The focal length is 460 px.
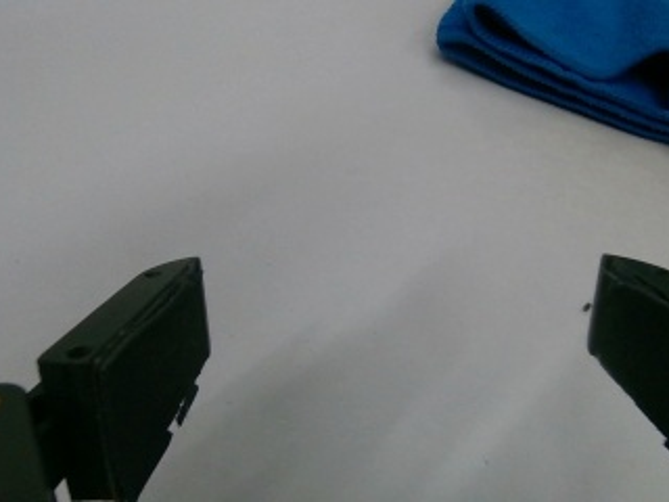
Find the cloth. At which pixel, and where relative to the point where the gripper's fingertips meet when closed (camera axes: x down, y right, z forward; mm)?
(598, 40), offset (-113, 118, 107)

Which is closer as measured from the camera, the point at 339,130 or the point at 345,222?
the point at 345,222

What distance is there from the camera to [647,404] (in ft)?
0.248

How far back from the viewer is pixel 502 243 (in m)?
0.165

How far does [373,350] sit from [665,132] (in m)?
0.175

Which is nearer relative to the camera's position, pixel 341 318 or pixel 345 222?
pixel 341 318

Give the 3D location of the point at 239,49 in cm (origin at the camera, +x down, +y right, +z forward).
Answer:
(-9.7, -4.5, 21.8)

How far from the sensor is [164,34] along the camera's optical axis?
8.70 inches

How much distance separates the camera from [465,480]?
0.121 m

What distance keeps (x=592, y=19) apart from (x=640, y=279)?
0.709ft

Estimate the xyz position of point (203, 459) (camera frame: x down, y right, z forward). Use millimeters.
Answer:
(55, -34, 120)

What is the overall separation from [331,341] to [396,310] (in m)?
0.024

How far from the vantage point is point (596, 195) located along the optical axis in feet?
0.598

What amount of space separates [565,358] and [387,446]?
0.065 meters

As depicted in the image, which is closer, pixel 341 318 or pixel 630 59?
pixel 341 318

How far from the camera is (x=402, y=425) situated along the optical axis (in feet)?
0.419

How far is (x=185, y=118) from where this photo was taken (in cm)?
19.0

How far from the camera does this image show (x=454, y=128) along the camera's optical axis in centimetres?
19.9
